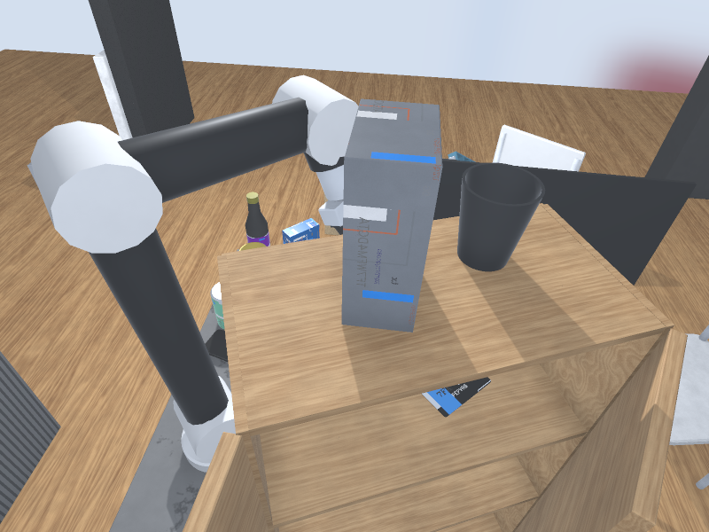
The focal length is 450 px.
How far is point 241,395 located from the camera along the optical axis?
1.125 feet

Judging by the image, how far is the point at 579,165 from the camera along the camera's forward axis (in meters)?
2.13

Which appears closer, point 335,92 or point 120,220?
point 120,220

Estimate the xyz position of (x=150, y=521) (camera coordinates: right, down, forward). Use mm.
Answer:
(-361, 452, 801)

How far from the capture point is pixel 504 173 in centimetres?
44.5

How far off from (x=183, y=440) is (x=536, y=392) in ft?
2.17

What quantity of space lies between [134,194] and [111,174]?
0.103 feet

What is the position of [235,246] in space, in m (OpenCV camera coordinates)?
(-0.748, -0.125, 2.841)

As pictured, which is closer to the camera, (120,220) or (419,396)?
(120,220)

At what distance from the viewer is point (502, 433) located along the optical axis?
0.53 m

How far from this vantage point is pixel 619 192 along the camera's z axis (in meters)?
0.83

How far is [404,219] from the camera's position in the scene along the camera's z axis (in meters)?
0.31

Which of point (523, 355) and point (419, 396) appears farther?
point (419, 396)

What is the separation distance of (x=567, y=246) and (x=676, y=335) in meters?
0.13

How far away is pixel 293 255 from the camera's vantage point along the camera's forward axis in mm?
464

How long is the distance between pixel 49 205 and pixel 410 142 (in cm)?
35.4

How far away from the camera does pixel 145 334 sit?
2.020 ft
